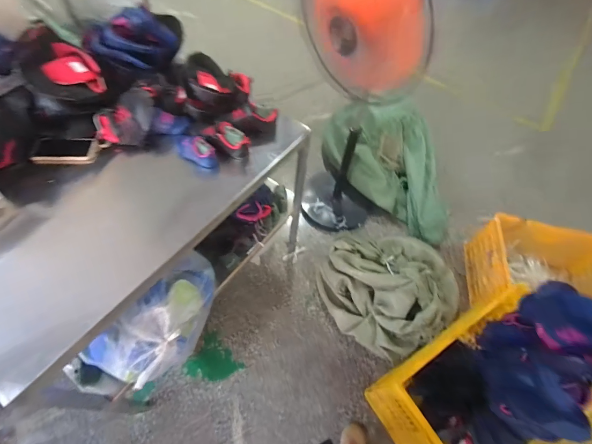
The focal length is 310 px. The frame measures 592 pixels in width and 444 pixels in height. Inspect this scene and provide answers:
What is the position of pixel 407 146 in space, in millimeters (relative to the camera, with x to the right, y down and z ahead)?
(620, -421, 1700)

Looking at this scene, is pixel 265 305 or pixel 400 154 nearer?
pixel 265 305

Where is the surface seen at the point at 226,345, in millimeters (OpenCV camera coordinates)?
(-308, 545, 1359)

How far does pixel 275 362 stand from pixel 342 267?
20.29 inches

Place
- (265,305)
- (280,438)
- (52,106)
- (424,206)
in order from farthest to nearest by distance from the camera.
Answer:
(424,206) → (265,305) → (280,438) → (52,106)

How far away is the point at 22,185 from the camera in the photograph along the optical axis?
86.3cm

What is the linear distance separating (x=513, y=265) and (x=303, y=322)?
1046 mm

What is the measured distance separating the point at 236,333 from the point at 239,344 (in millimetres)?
51

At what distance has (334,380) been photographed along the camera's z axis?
132.1 centimetres

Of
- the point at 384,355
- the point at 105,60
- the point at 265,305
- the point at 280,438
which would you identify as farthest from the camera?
the point at 265,305

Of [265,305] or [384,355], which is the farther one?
[265,305]

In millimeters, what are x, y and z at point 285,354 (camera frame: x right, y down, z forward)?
(-49, 588, 1358)

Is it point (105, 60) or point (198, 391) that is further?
point (198, 391)

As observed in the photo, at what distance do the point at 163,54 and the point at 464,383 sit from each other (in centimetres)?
166.6

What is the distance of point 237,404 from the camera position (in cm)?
124.0

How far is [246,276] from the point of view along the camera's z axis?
5.029 feet

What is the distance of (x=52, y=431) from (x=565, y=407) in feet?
5.309

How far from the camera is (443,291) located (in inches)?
57.49

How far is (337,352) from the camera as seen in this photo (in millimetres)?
1369

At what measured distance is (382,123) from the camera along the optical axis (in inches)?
65.20

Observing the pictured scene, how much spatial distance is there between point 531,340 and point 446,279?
71.3 cm

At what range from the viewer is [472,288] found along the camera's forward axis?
1499mm

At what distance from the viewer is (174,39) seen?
105.2 centimetres
